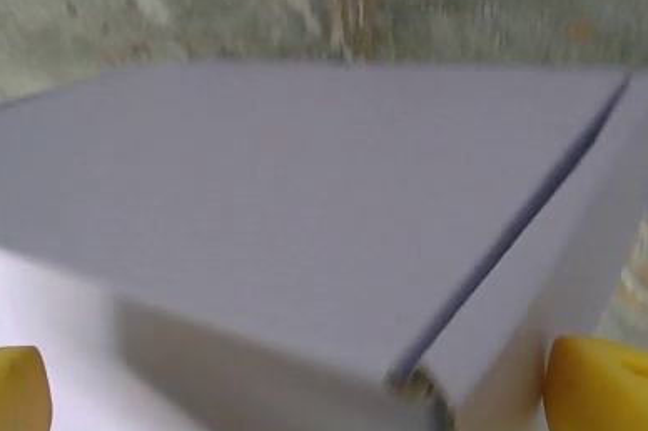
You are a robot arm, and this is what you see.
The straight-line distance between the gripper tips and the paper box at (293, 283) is 0.013 meters.
